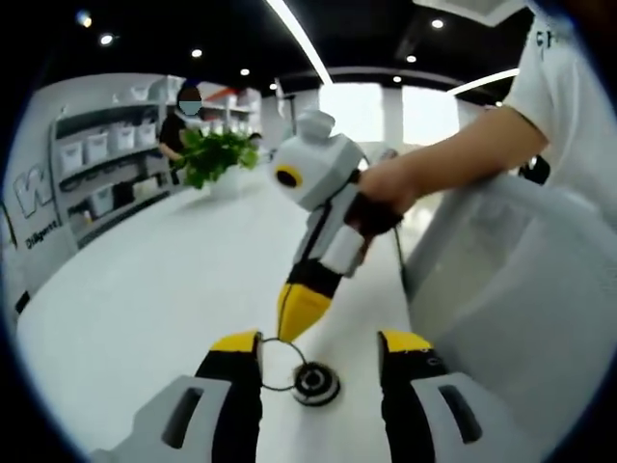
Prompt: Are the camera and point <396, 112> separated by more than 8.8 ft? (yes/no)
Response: yes

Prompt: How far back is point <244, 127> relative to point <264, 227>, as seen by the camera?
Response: 10.5 ft

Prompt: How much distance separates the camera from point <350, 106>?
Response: 14.4 ft

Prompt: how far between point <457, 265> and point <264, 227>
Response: 1.3 ft

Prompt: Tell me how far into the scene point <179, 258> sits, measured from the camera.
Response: 1.2 ft

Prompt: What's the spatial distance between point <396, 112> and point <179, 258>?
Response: 18.1 ft

